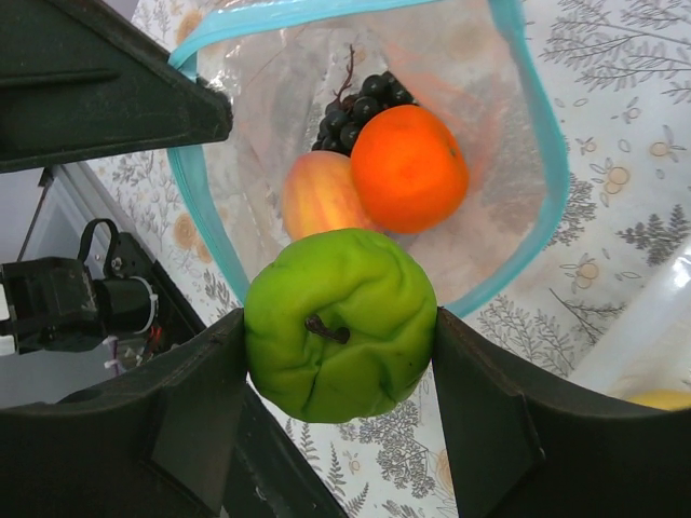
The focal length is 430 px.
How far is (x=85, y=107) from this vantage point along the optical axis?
0.427ft

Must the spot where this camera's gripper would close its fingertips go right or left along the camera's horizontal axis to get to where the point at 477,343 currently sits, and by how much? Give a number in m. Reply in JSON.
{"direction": "right", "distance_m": 0.035}

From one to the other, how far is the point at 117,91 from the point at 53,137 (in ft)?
0.08

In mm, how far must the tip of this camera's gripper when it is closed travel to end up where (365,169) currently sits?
109

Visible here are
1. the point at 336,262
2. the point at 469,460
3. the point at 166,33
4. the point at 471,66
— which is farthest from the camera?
the point at 166,33

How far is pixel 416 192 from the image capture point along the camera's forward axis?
22.8cm

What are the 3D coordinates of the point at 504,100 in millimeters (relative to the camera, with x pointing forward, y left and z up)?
(290, -109, 112)

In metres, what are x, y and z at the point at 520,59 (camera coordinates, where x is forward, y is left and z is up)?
(0.285, -0.119, 0.138)

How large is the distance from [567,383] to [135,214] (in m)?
0.53

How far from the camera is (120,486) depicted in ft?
0.21

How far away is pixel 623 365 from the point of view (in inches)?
6.48

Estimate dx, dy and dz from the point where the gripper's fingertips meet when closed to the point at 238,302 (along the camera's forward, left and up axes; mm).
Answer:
(271, 105, -19)

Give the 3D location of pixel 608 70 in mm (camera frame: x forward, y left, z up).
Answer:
(258, -162, 119)

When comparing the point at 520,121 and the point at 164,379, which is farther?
the point at 520,121

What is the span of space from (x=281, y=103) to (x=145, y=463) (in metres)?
0.37

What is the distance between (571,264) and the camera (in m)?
0.27

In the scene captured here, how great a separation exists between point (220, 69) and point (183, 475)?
0.12 meters

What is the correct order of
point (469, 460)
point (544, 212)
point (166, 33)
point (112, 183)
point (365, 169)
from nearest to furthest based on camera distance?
point (469, 460) → point (365, 169) → point (544, 212) → point (166, 33) → point (112, 183)

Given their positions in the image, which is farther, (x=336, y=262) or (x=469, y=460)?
(x=336, y=262)

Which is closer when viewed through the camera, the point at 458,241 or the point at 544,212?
the point at 544,212

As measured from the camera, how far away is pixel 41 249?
2.123 ft

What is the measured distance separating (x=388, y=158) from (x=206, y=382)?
6.34 inches

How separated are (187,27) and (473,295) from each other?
428mm

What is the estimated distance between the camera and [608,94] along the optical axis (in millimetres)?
258

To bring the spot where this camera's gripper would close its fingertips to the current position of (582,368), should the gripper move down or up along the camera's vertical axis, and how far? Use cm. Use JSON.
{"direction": "down", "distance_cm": 2.4}

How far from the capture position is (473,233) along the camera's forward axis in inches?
11.82

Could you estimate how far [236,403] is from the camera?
0.12 m
